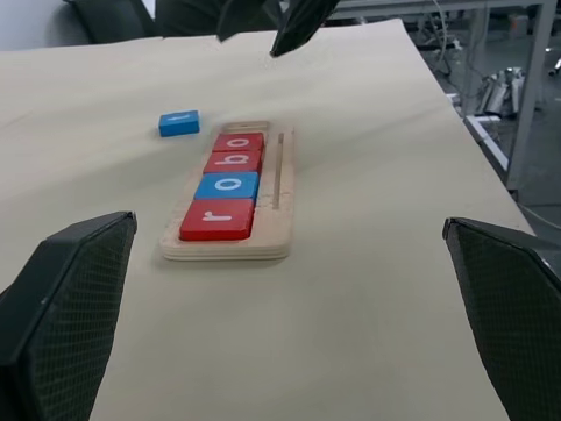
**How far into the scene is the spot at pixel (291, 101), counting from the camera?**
About 424 millimetres.

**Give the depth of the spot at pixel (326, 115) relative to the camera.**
About 388 millimetres.

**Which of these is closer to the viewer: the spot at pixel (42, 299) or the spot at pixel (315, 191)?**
The spot at pixel (42, 299).

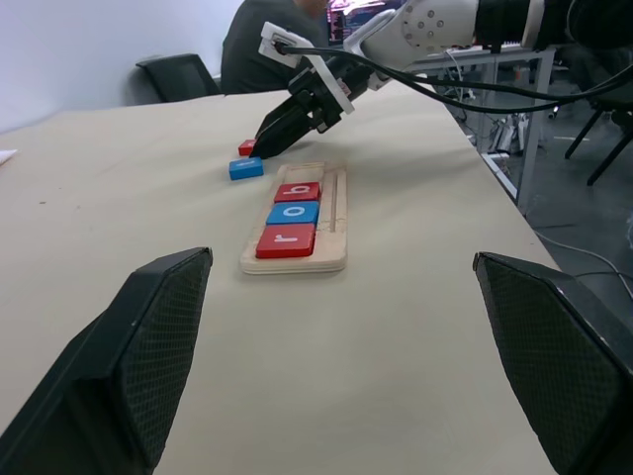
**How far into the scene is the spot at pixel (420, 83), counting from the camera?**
About 354 millimetres.

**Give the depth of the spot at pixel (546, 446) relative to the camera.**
About 72 millimetres.

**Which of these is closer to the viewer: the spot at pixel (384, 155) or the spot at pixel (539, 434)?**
The spot at pixel (539, 434).

